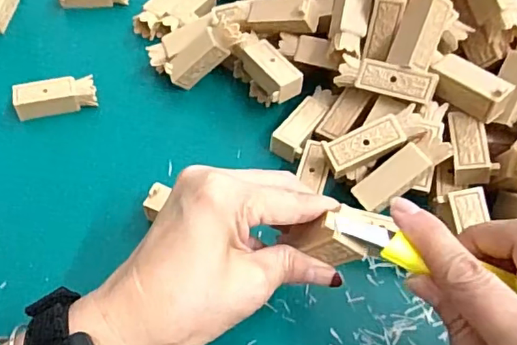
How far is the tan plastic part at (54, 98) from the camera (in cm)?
39.2
